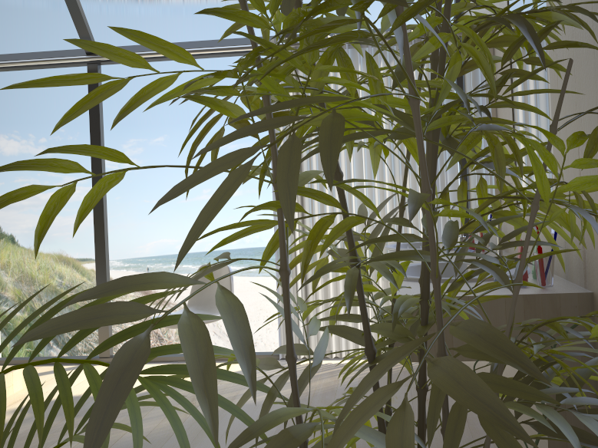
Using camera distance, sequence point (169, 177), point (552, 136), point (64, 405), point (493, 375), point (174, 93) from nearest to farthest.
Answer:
1. point (552, 136)
2. point (493, 375)
3. point (64, 405)
4. point (174, 93)
5. point (169, 177)

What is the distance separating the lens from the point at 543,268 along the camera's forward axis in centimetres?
191

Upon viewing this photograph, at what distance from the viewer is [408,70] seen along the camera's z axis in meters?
0.58

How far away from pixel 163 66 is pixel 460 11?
14485mm

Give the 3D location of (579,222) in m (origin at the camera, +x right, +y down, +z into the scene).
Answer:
(0.78, 0.00, 1.88)

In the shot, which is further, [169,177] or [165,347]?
[169,177]

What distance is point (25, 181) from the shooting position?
44.9ft

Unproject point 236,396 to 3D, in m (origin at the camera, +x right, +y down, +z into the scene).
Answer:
(-0.34, 0.94, 3.74)

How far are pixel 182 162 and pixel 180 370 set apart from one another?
1428 cm

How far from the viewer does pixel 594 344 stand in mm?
1790

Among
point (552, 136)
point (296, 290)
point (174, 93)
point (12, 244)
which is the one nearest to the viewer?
point (552, 136)

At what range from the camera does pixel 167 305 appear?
48.6 feet

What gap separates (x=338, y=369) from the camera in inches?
166

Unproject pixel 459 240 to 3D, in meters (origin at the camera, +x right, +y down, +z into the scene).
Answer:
(0.84, 0.09, 3.55)

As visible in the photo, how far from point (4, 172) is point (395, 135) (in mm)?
14077

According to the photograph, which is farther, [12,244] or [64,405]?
[12,244]

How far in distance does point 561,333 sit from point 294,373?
292 mm

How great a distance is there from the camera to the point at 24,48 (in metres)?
13.6

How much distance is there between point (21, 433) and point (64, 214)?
37.2ft

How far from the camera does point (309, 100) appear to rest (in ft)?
1.76

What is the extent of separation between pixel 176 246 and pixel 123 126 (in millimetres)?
2811

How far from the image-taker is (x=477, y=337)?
1.55 feet

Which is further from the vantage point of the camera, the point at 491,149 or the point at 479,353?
the point at 491,149
